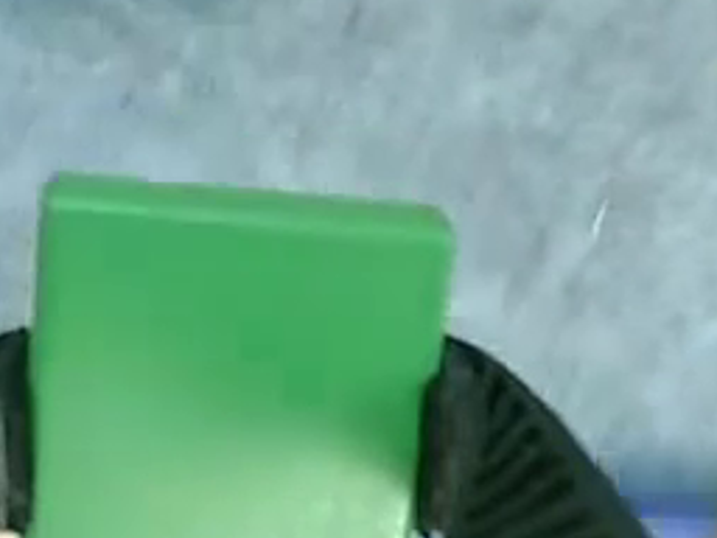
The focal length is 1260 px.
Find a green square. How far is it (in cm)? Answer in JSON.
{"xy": [233, 340], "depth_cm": 11.0}
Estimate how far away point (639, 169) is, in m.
0.18
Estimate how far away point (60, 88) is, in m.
0.17
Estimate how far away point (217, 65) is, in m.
0.17
